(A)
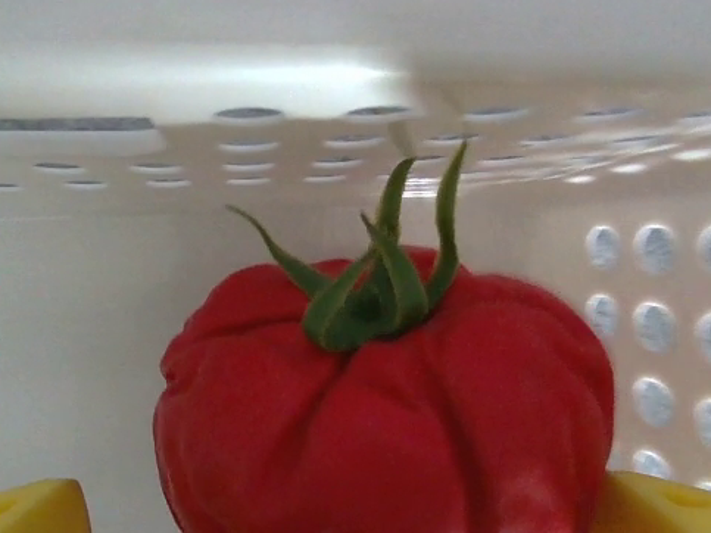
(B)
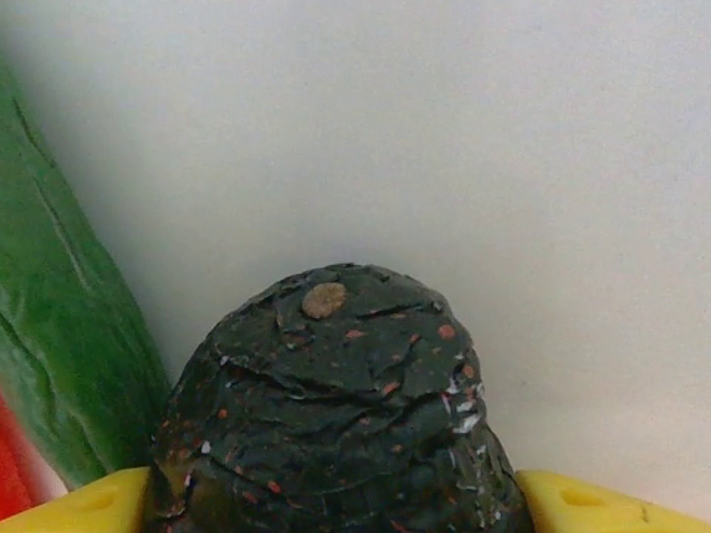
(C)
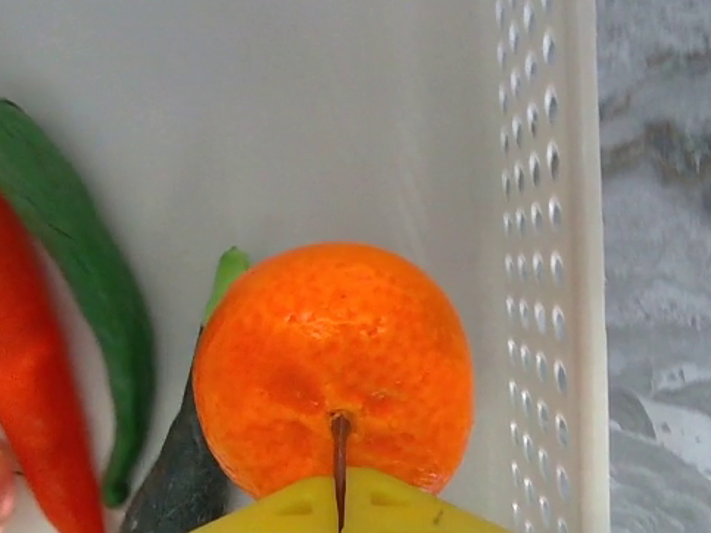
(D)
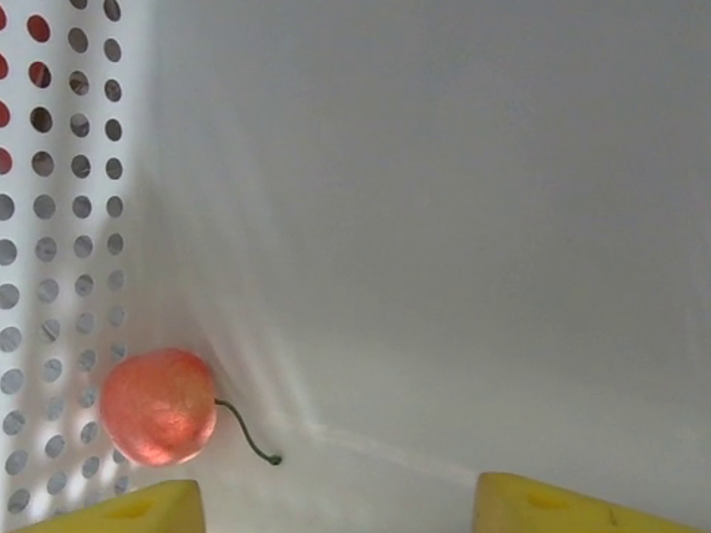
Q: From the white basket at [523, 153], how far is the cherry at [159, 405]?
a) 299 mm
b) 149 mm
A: b) 149 mm
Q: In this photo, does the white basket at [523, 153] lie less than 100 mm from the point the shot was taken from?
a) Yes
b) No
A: b) No
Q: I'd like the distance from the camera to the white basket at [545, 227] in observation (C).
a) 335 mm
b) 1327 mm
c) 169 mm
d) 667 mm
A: c) 169 mm
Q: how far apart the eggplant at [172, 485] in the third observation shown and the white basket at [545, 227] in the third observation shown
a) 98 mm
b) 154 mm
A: b) 154 mm
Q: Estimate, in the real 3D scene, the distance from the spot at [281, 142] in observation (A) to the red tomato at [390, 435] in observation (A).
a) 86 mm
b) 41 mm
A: b) 41 mm
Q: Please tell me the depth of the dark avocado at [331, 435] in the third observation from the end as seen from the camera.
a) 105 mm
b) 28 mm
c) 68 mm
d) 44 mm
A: c) 68 mm
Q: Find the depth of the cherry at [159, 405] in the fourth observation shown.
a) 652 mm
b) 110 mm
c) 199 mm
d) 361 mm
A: c) 199 mm
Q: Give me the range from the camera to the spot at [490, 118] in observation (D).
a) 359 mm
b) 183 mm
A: b) 183 mm
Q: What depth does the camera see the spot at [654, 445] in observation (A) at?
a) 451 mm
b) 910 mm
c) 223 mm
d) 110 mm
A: d) 110 mm
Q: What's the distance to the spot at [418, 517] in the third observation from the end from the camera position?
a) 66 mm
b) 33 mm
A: a) 66 mm
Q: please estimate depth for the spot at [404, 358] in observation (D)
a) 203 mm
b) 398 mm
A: a) 203 mm
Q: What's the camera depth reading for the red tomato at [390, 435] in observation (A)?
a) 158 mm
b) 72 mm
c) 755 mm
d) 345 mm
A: b) 72 mm
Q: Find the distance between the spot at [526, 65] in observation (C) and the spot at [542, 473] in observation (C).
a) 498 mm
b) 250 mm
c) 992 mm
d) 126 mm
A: d) 126 mm
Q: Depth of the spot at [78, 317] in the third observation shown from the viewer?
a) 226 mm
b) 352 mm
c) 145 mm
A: a) 226 mm
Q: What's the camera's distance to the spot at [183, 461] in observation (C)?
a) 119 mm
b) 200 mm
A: b) 200 mm
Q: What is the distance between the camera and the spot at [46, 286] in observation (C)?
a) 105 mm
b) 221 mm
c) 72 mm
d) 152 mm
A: b) 221 mm
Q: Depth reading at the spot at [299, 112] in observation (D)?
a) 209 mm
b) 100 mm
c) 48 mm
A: a) 209 mm
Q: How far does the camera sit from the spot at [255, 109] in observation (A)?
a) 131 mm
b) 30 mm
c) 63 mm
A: c) 63 mm
